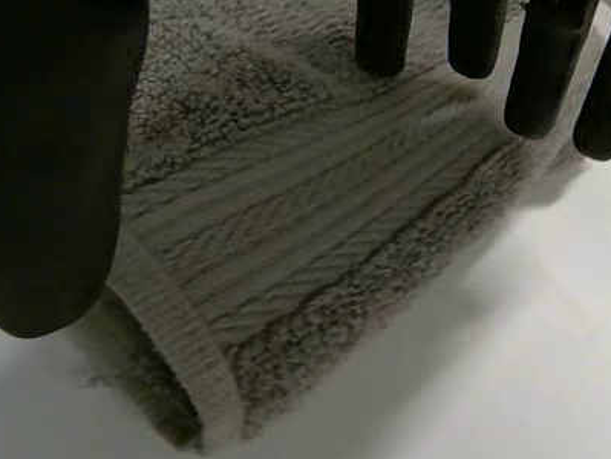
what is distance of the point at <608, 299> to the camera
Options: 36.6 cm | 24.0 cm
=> 24.0 cm
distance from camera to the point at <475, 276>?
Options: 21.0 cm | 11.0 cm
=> 21.0 cm
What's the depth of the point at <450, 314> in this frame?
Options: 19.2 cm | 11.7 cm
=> 19.2 cm
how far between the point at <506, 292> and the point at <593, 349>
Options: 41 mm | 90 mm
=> 41 mm
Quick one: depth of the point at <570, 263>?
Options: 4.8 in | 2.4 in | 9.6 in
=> 9.6 in
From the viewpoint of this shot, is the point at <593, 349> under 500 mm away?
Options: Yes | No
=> Yes
